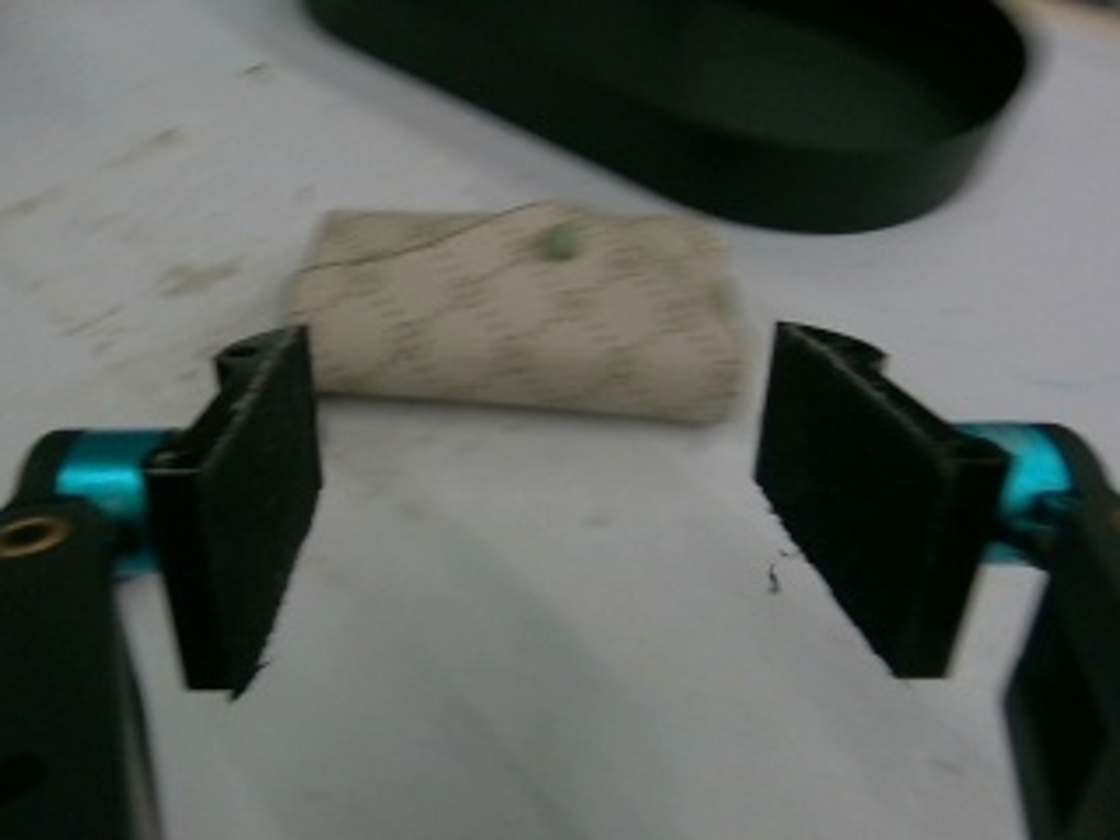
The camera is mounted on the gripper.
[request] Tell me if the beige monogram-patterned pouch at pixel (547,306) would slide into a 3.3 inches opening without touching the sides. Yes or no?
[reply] Yes.
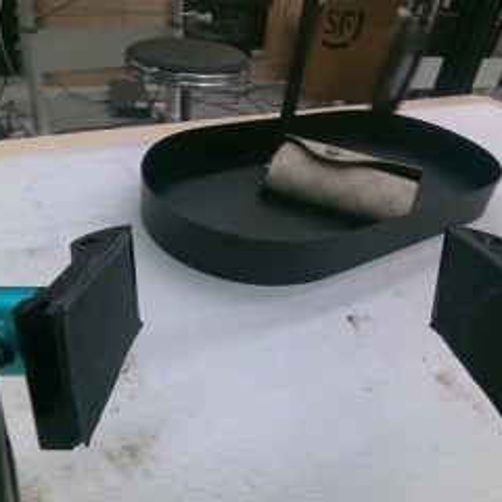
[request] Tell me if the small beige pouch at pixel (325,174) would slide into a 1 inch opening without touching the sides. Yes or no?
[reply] No.
